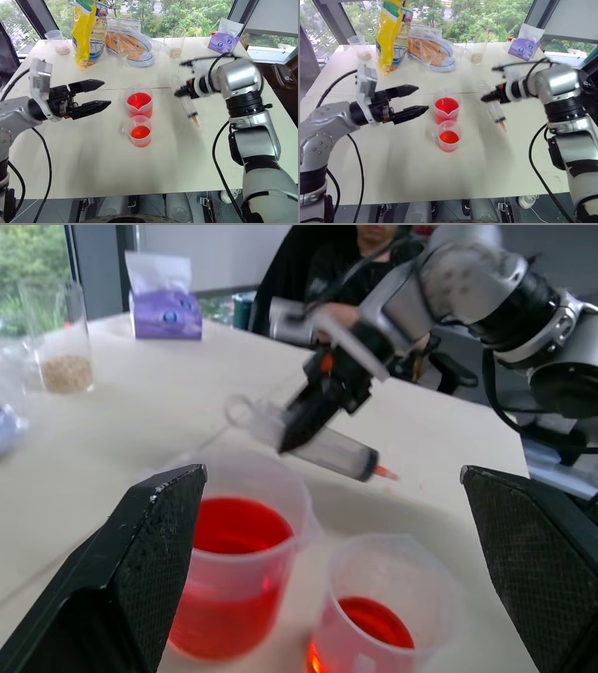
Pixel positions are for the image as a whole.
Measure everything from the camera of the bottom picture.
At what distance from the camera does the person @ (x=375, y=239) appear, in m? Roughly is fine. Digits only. 0.99
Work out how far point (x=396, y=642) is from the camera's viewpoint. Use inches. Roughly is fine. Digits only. 9
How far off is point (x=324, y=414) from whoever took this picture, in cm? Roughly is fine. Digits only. 30
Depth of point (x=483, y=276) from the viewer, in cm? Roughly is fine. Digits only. 26
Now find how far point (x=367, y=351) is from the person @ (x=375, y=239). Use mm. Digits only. 876
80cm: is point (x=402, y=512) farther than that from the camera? no
